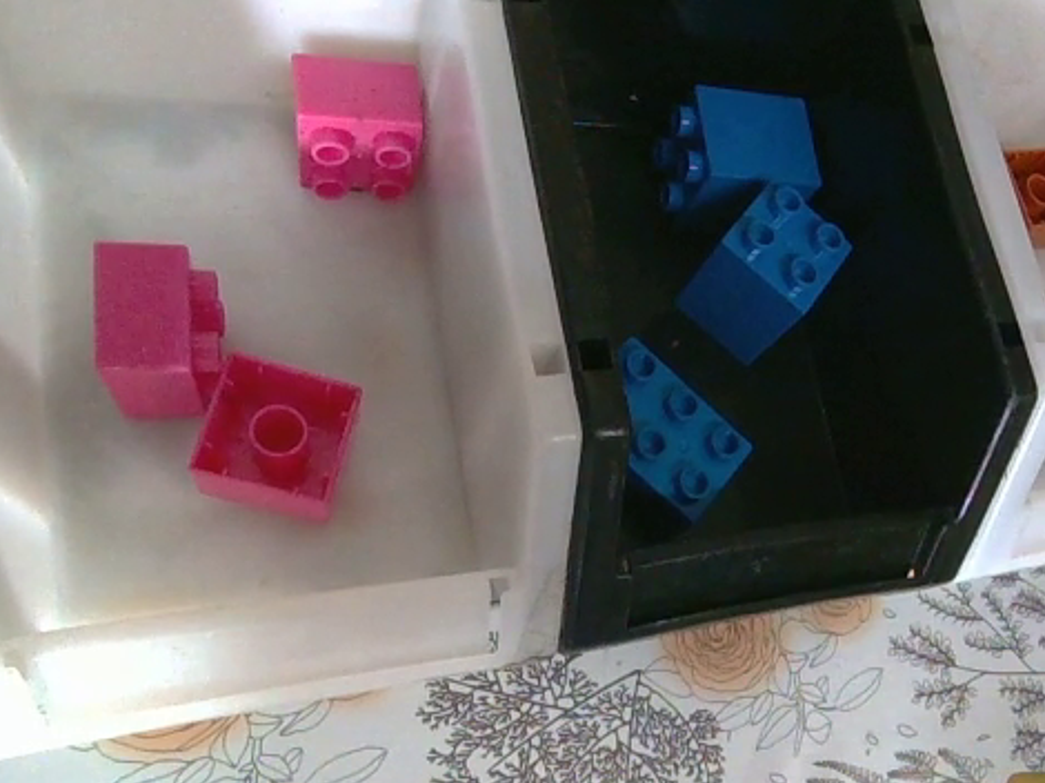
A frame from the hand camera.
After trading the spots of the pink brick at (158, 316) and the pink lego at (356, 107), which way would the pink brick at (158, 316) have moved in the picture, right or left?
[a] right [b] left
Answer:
[a] right
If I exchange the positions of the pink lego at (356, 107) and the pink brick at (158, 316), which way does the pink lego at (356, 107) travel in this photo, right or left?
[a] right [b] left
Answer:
[b] left
